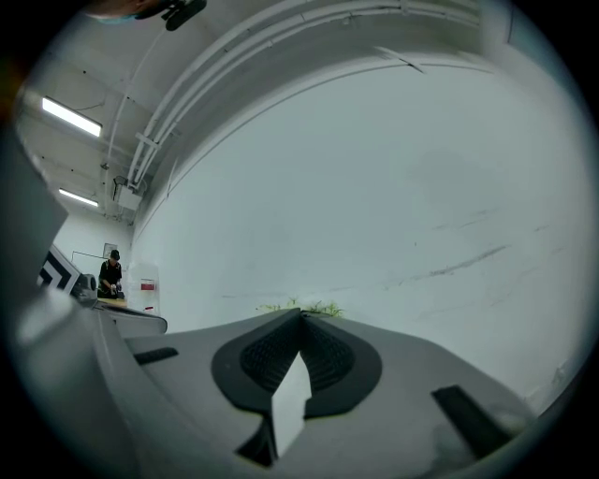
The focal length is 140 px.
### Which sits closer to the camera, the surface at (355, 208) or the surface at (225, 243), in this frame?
surface at (355, 208)

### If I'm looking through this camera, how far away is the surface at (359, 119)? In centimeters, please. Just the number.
51

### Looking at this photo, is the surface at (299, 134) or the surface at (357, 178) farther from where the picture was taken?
surface at (299, 134)

